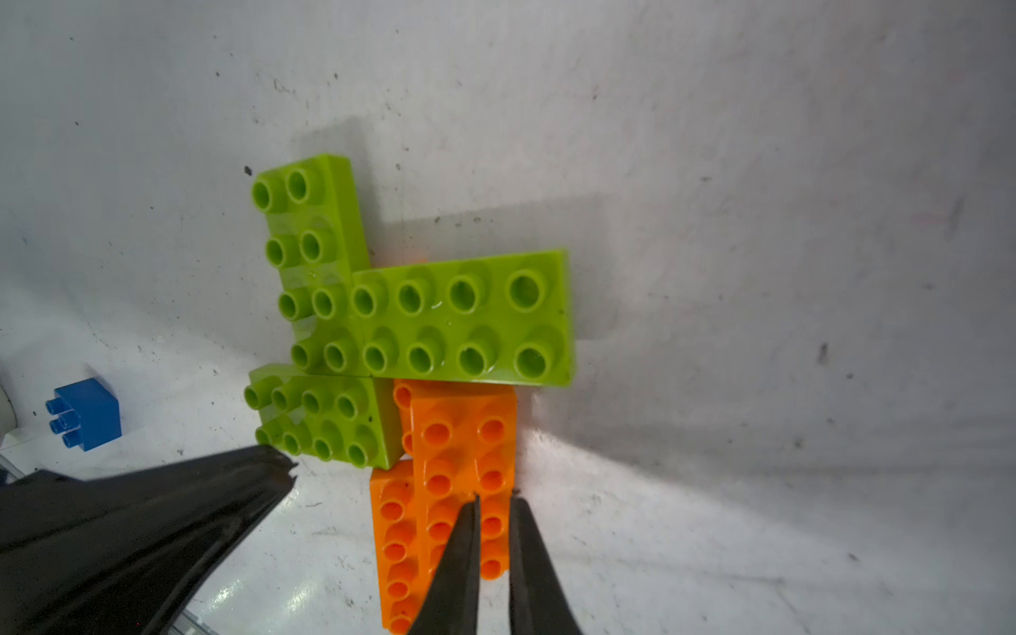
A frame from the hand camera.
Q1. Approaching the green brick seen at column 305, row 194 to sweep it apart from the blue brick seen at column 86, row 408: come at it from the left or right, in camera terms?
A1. left

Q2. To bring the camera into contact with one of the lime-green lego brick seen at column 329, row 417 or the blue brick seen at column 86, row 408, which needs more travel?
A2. the blue brick

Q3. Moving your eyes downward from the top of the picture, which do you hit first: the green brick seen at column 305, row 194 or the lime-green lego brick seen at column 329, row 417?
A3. the green brick

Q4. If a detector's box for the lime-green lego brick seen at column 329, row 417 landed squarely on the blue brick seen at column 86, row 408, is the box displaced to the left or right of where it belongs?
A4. left

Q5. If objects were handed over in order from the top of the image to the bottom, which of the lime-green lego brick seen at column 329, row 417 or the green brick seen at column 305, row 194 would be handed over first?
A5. the green brick

